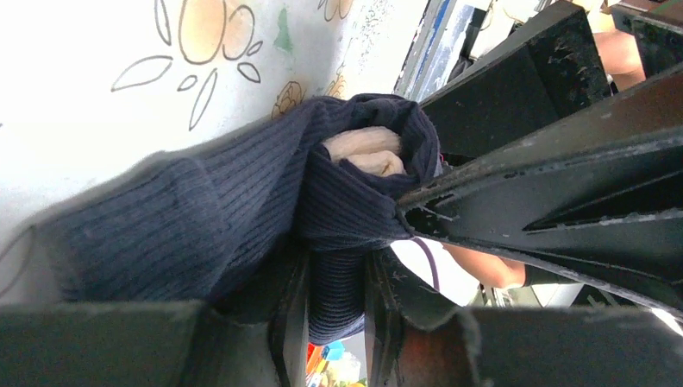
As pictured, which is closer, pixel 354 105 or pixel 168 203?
pixel 168 203

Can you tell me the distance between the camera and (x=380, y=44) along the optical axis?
164 millimetres

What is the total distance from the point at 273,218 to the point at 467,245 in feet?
0.176

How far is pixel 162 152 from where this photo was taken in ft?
0.200

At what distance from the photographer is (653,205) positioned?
0.259 ft

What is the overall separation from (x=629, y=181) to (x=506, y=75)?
7.3 cm

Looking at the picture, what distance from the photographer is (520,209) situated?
9.2cm

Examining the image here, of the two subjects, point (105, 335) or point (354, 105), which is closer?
point (105, 335)

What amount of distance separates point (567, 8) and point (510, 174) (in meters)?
0.090

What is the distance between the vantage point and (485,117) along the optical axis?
0.148 metres

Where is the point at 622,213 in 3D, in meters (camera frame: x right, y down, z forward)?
(0.065, 0.005, 0.083)

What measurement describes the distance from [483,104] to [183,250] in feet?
0.409

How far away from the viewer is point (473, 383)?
0.094 ft

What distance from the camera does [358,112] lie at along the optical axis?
0.397ft

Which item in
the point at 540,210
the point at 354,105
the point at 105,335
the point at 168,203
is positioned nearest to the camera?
the point at 105,335

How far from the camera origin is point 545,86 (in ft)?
0.458

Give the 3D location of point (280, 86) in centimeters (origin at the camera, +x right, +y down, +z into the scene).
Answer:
(-1.5, -2.6, 9.1)

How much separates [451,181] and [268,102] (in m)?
0.049

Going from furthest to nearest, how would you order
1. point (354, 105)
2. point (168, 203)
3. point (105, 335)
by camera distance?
point (354, 105) > point (168, 203) > point (105, 335)

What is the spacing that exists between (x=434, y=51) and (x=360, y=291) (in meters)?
0.293

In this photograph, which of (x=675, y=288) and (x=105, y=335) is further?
(x=675, y=288)

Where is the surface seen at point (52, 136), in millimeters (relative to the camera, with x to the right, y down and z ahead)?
(-33, -6, 42)

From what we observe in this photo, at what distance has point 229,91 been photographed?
0.071 meters
